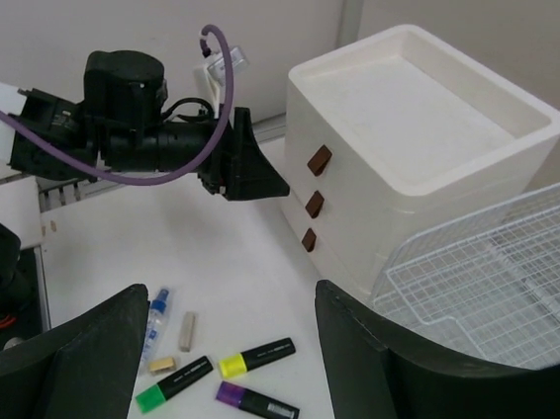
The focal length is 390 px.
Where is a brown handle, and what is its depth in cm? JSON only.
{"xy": [319, 162], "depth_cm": 46.9}
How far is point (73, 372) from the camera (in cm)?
8.4
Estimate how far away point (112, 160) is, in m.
0.401
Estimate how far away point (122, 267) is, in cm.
64.1
